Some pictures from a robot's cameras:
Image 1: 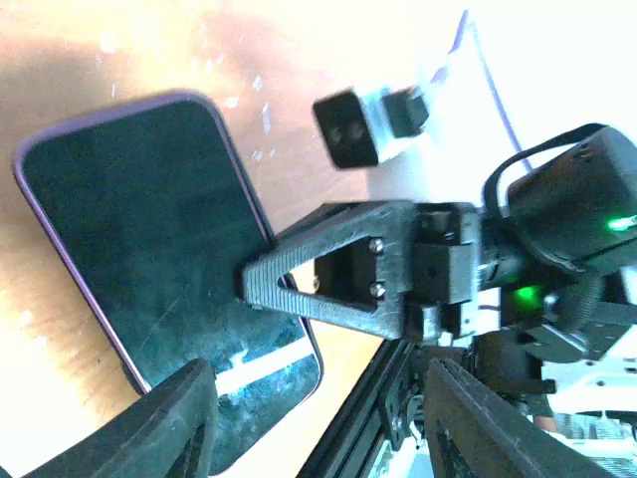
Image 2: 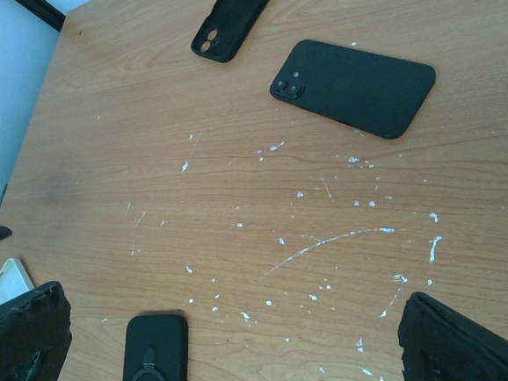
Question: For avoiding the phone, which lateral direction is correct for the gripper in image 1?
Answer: right

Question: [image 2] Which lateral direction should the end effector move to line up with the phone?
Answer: right

